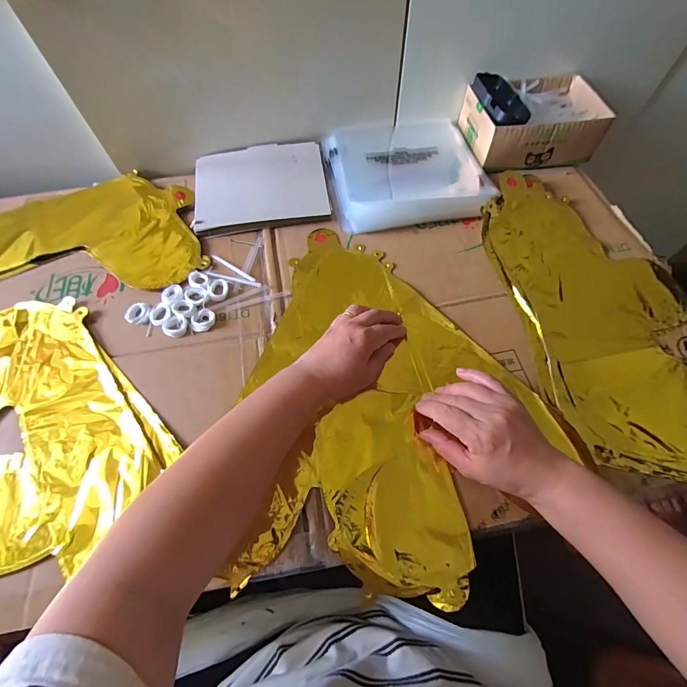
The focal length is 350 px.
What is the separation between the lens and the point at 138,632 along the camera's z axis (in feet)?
0.59

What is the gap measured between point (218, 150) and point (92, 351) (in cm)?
39.2

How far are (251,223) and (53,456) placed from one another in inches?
14.76

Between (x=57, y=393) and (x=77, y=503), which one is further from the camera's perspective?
(x=57, y=393)

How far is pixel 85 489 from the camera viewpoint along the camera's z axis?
35.1cm

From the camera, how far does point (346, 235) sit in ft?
1.68

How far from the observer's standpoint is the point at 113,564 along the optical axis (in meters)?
0.20

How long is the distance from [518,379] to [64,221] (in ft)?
2.21

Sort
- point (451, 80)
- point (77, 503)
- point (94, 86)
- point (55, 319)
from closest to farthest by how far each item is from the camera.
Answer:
point (77, 503) → point (55, 319) → point (94, 86) → point (451, 80)

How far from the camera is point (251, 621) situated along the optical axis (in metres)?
0.42

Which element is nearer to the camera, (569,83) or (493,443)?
(493,443)

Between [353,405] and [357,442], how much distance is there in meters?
0.04

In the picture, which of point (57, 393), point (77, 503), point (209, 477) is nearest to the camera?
point (209, 477)

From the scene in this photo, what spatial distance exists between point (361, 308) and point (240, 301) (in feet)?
0.53

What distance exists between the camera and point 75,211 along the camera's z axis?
0.55 metres

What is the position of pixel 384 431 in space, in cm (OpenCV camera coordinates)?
(4.3, 9.3, 37.5)

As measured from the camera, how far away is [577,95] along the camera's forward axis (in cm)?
57.8

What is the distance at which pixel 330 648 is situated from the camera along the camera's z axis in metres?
0.35

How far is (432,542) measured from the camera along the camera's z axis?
0.33 metres

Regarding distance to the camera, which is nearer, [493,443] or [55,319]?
[493,443]

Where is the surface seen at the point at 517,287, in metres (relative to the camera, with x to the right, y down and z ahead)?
(0.224, -0.072, 0.457)

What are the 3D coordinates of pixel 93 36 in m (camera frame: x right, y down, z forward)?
(-0.325, -0.397, 0.459)

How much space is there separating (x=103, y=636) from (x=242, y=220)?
486 millimetres
